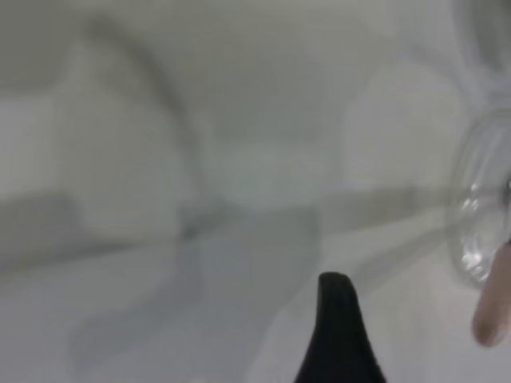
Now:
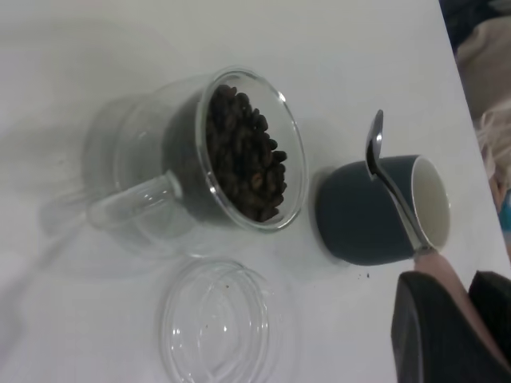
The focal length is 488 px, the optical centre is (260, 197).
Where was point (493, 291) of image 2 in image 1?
on the gripper
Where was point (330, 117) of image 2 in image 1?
out of view
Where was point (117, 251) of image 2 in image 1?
[450, 42]
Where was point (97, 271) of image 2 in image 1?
[428, 53]
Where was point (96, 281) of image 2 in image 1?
[423, 63]
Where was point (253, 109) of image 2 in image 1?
out of view
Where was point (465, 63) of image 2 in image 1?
out of view
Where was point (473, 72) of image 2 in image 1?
out of view
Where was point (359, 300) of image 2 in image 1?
out of view
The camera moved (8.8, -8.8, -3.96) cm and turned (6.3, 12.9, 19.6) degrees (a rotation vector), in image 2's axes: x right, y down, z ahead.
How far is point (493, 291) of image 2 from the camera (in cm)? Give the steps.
Match in image 1: it moves with the camera, so can't triangulate
Depth ~ 11.4 cm
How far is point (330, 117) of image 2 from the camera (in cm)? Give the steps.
Match in image 1: out of view, so can't triangulate
Depth ~ 48.2 cm
